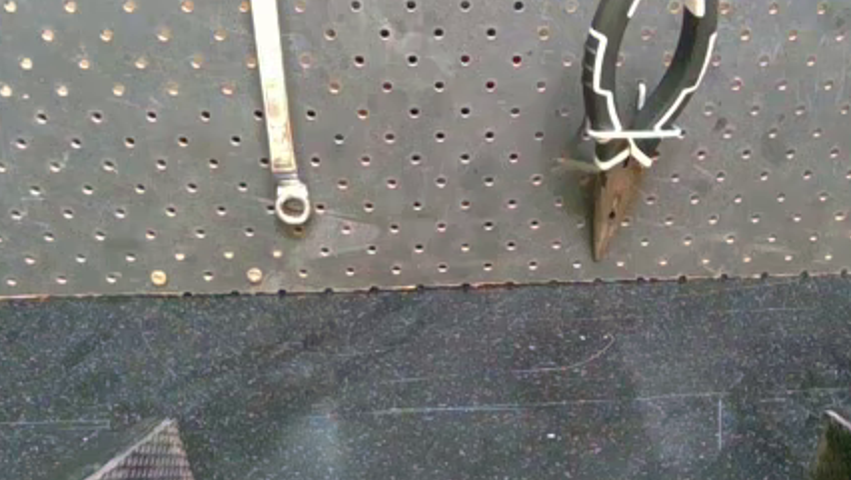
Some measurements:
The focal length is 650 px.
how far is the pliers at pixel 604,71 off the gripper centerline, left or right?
My estimate is 3.9 cm to the right.
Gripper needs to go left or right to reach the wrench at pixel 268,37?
Pretty sure it's left.
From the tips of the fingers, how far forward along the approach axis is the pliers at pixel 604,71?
About 21.8 cm, forward only.
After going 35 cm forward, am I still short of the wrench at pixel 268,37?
no
